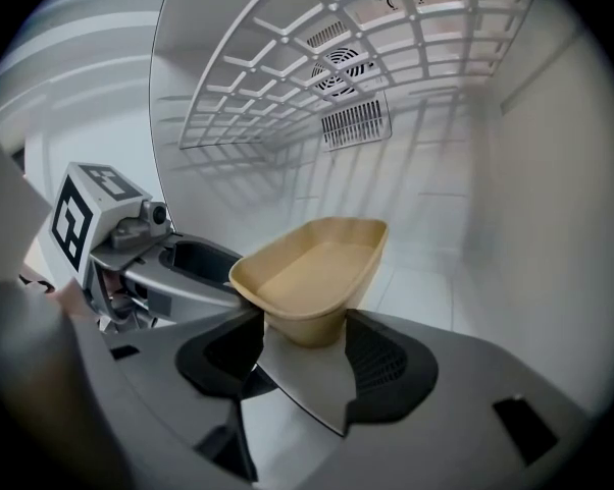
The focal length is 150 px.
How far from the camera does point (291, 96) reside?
121 millimetres

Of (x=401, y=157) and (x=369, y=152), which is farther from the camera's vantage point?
(x=369, y=152)

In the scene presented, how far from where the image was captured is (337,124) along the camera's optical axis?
183 mm

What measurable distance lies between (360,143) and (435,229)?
14.8 cm

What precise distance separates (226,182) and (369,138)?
0.232 m

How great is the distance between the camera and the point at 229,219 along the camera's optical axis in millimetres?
252

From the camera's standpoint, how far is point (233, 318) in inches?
2.93

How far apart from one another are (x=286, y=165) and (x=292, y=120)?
0.312 ft

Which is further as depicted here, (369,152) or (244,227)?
(244,227)

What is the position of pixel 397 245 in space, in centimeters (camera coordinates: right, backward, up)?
(12.8, -20.0, -0.1)

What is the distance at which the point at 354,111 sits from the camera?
0.523 ft

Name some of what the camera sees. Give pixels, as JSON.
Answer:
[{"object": "container", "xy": [312, 276]}, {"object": "wire shelf", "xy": [308, 71]}]

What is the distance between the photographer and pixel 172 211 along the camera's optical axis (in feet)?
0.608

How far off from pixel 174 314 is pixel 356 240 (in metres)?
0.177

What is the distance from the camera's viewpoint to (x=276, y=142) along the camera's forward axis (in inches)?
10.36

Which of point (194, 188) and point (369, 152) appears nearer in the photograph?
point (369, 152)

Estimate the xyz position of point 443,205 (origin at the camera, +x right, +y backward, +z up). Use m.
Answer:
(0.159, -0.142, 0.045)

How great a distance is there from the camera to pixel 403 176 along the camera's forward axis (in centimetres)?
16.1
